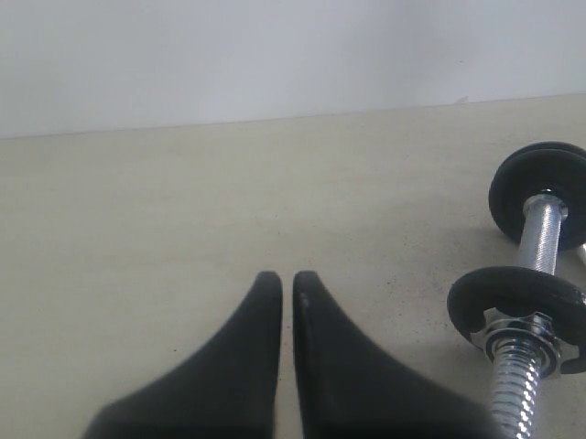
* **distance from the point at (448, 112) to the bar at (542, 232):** 368 millimetres
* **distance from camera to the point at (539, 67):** 654 millimetres
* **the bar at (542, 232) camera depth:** 327 millimetres
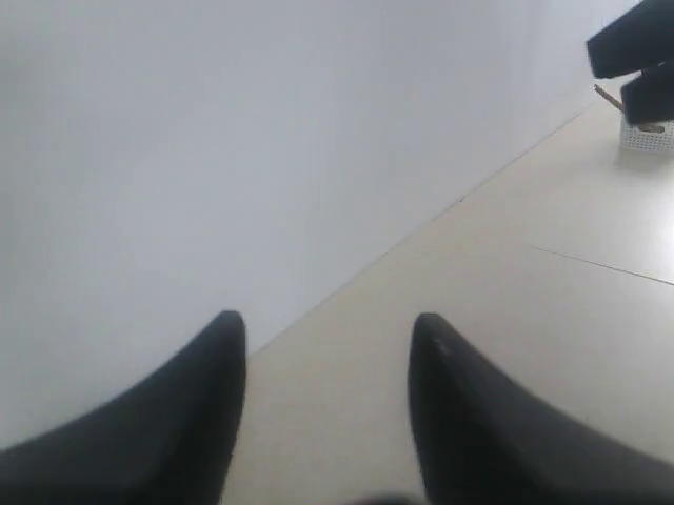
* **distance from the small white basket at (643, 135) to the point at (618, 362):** 703 millimetres
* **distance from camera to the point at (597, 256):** 821 millimetres
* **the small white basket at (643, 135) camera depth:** 1132 millimetres
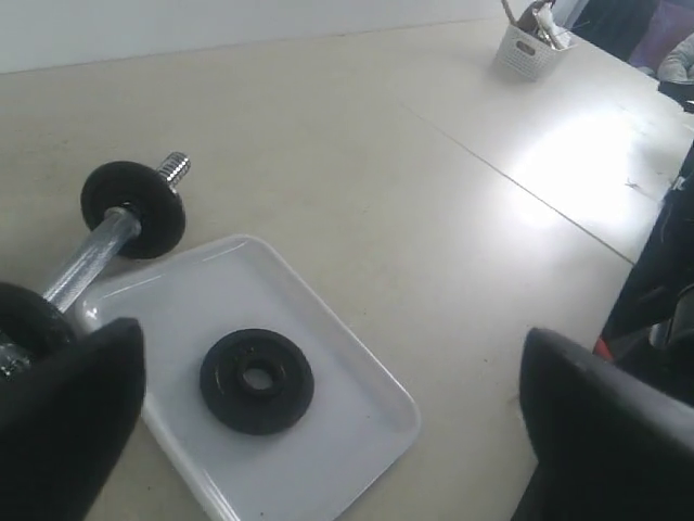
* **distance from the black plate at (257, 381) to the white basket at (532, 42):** 1082 millimetres
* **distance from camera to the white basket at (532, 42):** 1218 millimetres
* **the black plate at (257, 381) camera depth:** 432 millimetres
